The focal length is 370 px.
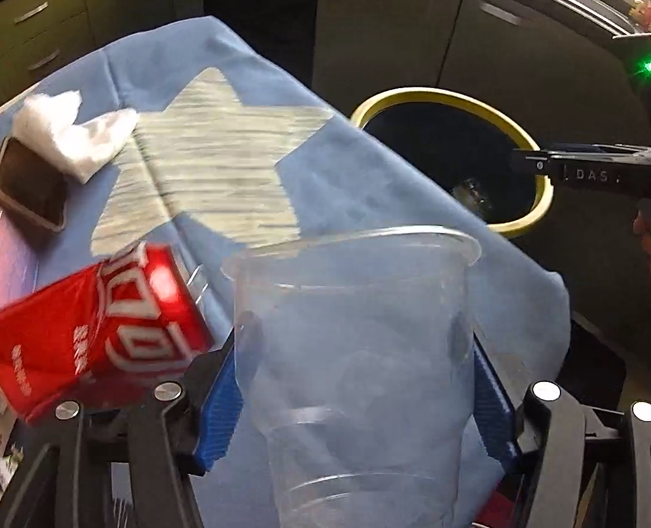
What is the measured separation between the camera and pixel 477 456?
162mm

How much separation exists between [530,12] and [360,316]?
728mm

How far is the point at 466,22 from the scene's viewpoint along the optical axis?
593 millimetres

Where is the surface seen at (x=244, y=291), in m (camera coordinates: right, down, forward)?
(-0.023, 0.008, 0.101)

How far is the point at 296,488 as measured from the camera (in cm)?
9.6

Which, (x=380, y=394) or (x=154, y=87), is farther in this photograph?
(x=154, y=87)

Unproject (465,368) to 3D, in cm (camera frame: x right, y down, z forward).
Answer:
(3.9, 3.0, 9.4)

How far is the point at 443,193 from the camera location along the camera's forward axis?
0.254m

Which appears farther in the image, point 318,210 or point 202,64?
point 202,64

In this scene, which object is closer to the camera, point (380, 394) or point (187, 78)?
point (380, 394)

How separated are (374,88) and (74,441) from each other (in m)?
1.014

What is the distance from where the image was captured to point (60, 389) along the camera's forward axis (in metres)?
0.114

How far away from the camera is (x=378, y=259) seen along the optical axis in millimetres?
92

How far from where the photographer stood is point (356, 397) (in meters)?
0.090

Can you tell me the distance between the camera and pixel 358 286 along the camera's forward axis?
0.301 feet

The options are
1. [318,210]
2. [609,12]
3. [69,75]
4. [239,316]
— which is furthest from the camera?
[609,12]

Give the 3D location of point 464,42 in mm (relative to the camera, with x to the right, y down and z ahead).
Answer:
(296, -473, 632)

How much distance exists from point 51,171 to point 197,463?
0.252 meters

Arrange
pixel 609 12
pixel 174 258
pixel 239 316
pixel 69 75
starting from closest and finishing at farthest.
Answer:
pixel 239 316 → pixel 174 258 → pixel 69 75 → pixel 609 12

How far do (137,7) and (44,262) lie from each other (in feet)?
5.077

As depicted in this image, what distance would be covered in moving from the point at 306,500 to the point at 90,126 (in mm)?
323

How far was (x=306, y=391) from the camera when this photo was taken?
0.094m

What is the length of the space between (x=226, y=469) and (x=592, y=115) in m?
0.786
